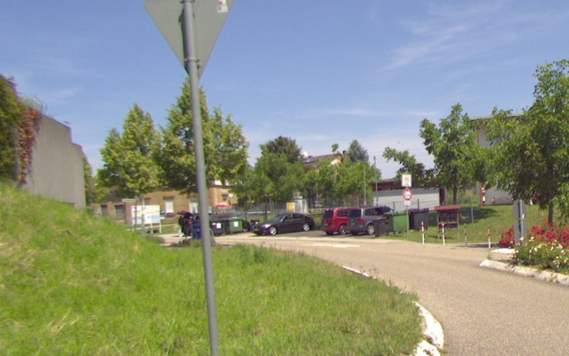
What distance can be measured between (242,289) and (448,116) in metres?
29.8

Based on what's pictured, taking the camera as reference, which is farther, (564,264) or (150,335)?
(564,264)

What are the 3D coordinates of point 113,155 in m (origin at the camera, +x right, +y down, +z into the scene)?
(-9.42, -1.14, 39.13)

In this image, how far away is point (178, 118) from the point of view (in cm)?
3165

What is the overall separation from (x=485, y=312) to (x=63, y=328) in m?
5.86

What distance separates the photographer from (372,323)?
7239 millimetres

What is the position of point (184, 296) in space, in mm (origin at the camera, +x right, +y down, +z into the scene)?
(-1489, 1759, 10195)

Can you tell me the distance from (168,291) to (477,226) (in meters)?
26.9

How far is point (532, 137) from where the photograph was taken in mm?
27251

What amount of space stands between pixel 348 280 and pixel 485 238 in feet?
73.0

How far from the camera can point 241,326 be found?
8451 millimetres

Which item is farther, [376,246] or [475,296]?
[376,246]

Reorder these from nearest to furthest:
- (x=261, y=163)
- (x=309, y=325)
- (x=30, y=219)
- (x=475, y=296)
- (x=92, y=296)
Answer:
(x=309, y=325), (x=92, y=296), (x=475, y=296), (x=30, y=219), (x=261, y=163)

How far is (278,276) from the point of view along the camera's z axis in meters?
13.4

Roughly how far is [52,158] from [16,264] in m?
12.0

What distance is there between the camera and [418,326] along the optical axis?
7.27 meters

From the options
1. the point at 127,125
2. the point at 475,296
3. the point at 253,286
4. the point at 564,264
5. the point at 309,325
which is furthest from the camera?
the point at 127,125

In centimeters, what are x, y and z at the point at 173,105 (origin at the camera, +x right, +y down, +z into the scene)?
(-507, -325, 3239)

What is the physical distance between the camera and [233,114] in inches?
1253

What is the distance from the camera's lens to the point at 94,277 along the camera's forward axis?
36.8 feet

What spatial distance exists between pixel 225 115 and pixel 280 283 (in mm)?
20074

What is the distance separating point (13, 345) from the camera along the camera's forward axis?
6.42 meters

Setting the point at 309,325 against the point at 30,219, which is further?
the point at 30,219
